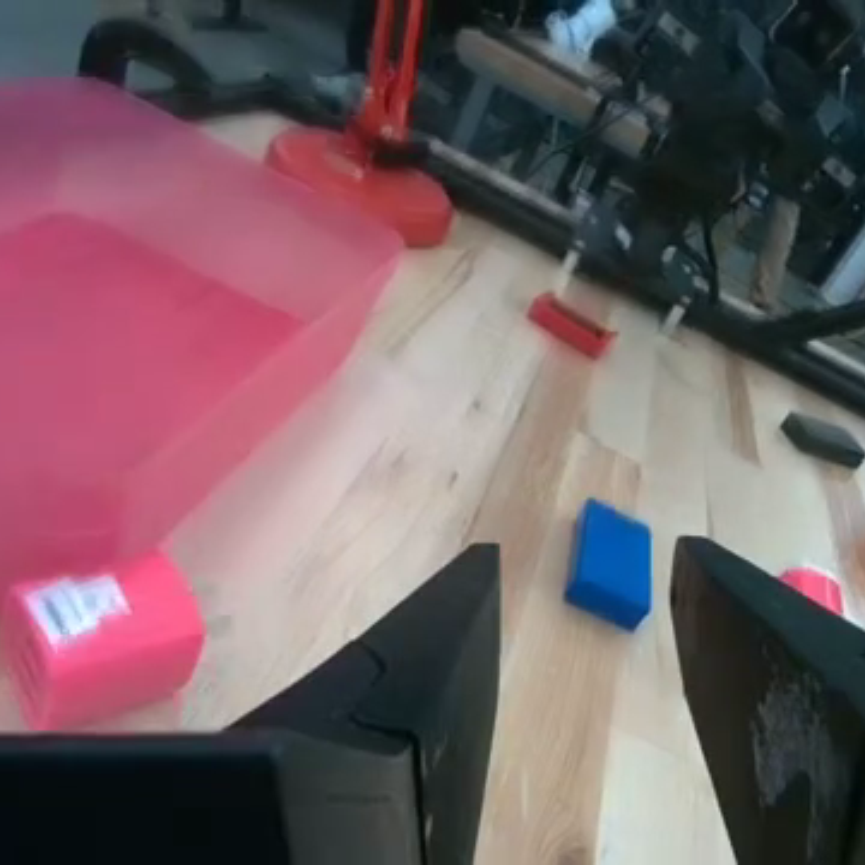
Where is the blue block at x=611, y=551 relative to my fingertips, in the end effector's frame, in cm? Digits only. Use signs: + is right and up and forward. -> (2.9, -11.3, 22.1)
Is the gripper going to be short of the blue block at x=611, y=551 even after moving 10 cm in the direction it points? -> yep
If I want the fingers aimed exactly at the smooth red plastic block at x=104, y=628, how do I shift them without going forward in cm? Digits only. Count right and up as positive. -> (-11.7, -5.7)
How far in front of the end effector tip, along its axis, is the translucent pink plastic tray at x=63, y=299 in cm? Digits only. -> 25.7
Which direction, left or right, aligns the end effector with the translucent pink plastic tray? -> left
